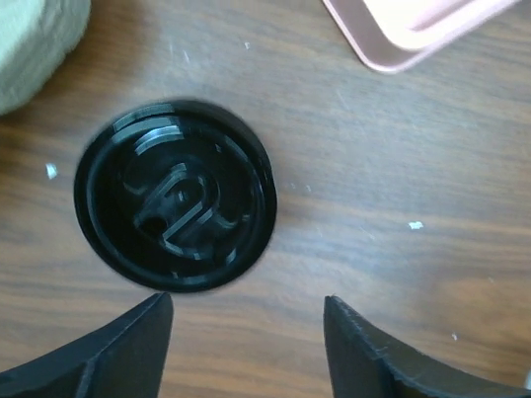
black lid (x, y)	(175, 207)
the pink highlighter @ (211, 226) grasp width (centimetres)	Not visible.
